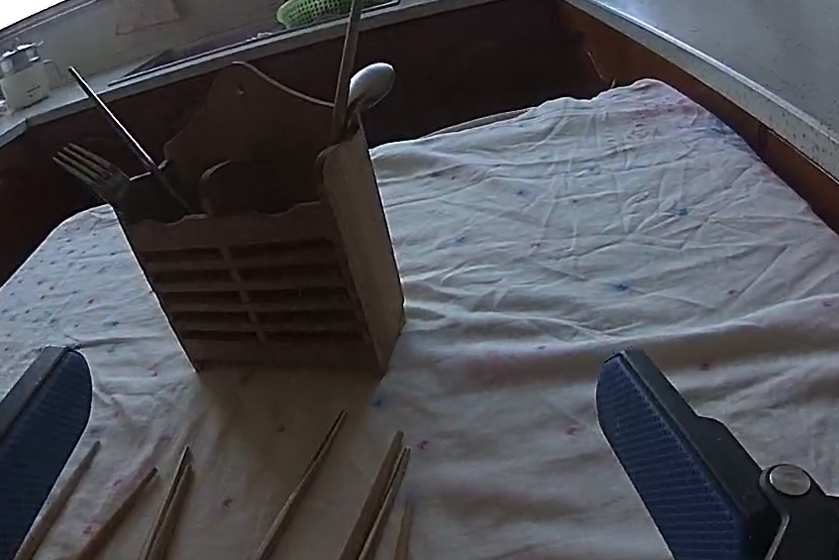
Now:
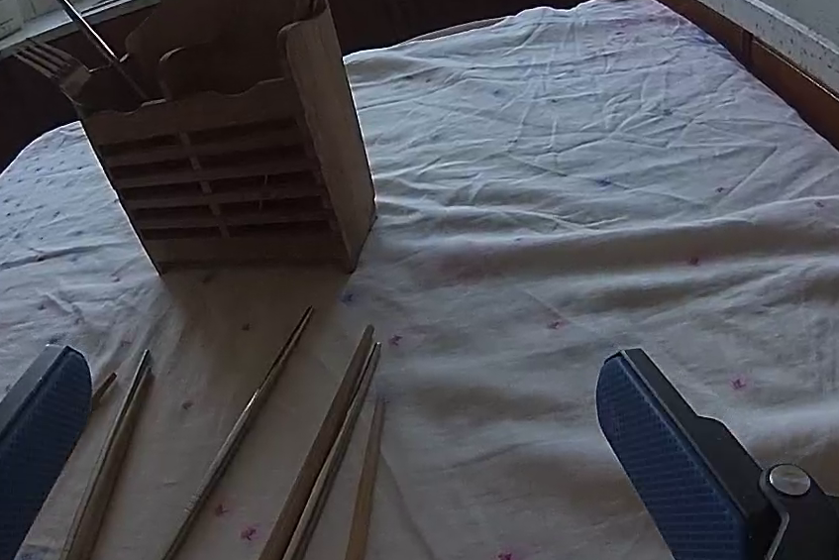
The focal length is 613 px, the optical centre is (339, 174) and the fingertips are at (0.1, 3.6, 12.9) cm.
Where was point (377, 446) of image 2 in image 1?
[405, 544]
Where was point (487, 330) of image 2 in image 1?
[509, 436]
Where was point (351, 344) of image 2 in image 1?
[381, 448]
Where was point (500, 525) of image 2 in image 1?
out of view
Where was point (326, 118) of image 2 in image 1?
[360, 239]
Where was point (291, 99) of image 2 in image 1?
[328, 222]
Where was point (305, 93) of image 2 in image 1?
[341, 216]
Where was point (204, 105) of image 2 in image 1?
[244, 222]
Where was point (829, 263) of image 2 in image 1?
[833, 362]
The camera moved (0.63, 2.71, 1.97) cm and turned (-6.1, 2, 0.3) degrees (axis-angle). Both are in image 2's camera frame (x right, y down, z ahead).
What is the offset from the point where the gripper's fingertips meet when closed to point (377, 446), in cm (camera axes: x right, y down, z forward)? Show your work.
Same point in image 1: (405, 544)
Lens distortion: too large to triangulate
Depth by eye ≈ 22.9 cm
Right of the camera ≈ 1.5 cm
Down from the camera ≈ 11.0 cm
Offset = (right, down, depth) − fingertips = (1.5, 11.0, 22.9) − (0.1, 3.6, 12.9) = (1.4, 7.4, 10.0) cm
Between the fingers? no
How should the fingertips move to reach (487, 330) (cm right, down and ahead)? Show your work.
Same point in image 1: (509, 436)
Lens distortion: too large to triangulate
Depth by eye ≈ 27.1 cm
Right of the camera ≈ 6.9 cm
Down from the camera ≈ 7.2 cm
Offset = (right, down, depth) − fingertips = (6.9, 7.2, 27.1) − (0.1, 3.6, 12.9) = (6.8, 3.6, 14.2) cm
Between the fingers? no
